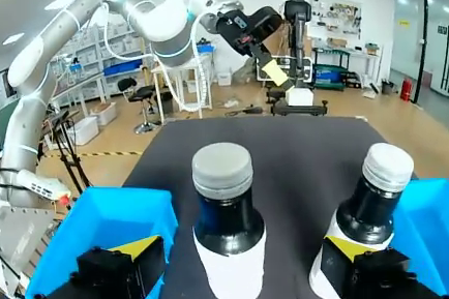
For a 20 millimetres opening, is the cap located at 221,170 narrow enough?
nope

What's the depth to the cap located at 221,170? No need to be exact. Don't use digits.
one hundred thirty-one millimetres

